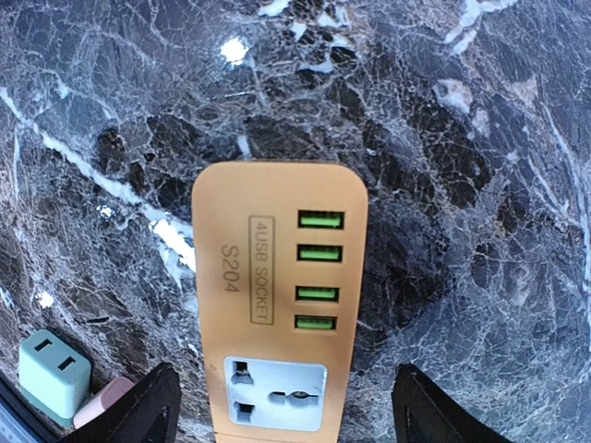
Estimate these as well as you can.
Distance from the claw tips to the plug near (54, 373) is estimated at 12.5 cm.
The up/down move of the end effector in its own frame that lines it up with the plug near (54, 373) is 3.4 cm down.
